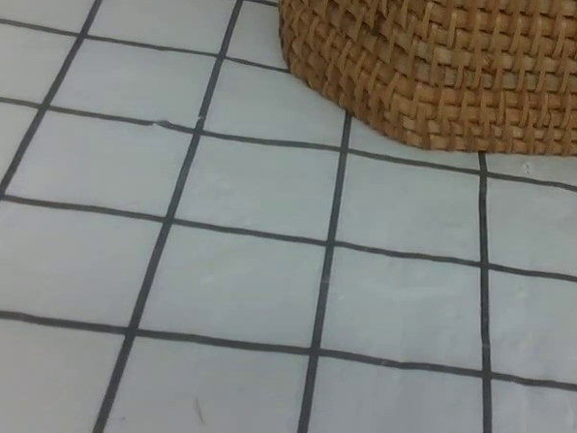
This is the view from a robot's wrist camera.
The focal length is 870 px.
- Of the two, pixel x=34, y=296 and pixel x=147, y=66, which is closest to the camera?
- Pixel x=34, y=296 is nearer the lens.
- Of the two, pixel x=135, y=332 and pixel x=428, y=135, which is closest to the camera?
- Pixel x=135, y=332 is nearer the lens.
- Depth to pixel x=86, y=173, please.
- 267 millimeters.
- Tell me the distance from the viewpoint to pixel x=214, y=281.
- That's 245 millimeters.
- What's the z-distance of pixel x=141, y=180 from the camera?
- Depth: 267 millimeters.
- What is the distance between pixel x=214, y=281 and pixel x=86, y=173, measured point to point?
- Around 53 millimeters, point to point.
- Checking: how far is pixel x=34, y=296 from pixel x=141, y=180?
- They're about 48 millimeters apart.
